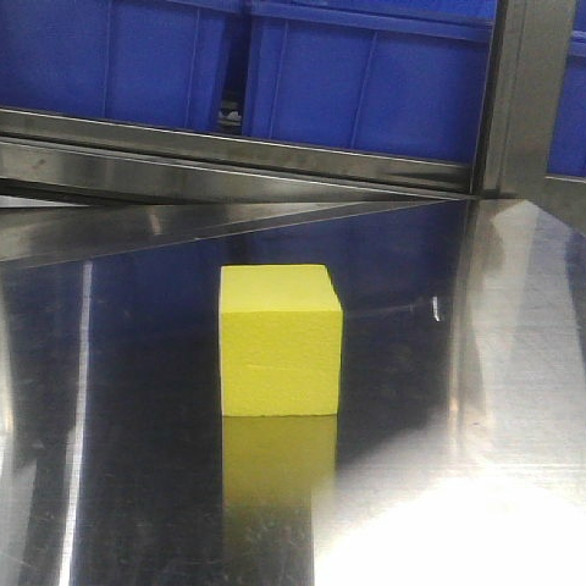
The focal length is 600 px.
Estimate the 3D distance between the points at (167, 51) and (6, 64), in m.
0.192
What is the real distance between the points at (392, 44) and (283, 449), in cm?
54.2
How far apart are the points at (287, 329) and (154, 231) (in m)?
0.430
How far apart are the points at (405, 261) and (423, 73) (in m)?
0.227
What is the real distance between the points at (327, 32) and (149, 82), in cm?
21.7
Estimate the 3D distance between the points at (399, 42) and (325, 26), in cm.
8.8
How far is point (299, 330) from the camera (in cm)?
28.9
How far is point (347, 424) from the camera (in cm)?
30.6
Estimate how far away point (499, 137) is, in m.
0.648
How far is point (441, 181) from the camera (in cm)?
70.8
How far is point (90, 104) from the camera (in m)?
0.733
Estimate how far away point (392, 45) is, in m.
0.685
